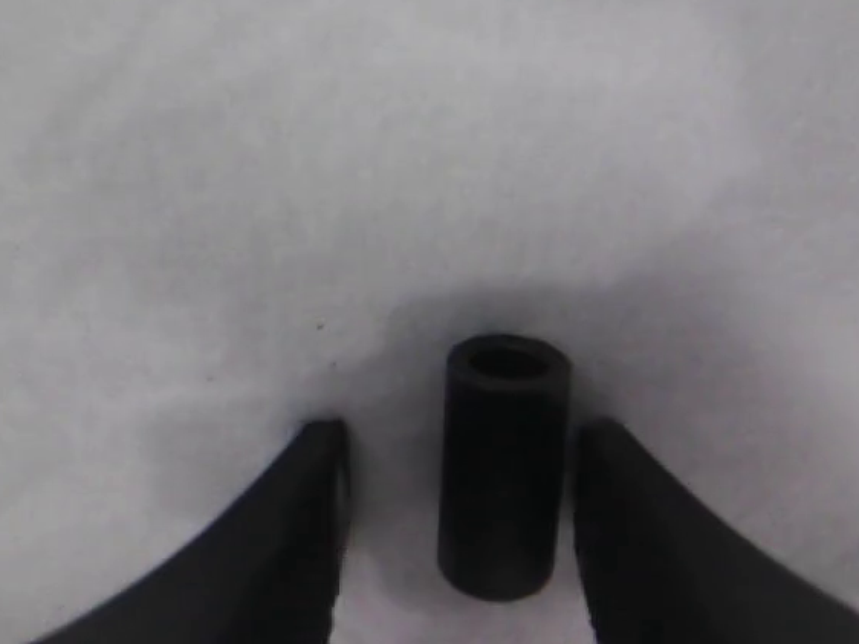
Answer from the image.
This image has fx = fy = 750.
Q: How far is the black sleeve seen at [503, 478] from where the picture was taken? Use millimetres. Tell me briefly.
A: The black sleeve seen at [503, 478] is at a depth of 106 millimetres.
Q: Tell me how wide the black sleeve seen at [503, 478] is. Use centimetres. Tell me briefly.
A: To fit around the black sleeve seen at [503, 478], the fingers should spread 1.8 centimetres.
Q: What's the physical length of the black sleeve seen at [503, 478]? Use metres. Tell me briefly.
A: The longest measurement of the black sleeve seen at [503, 478] is around 0.039 metres.
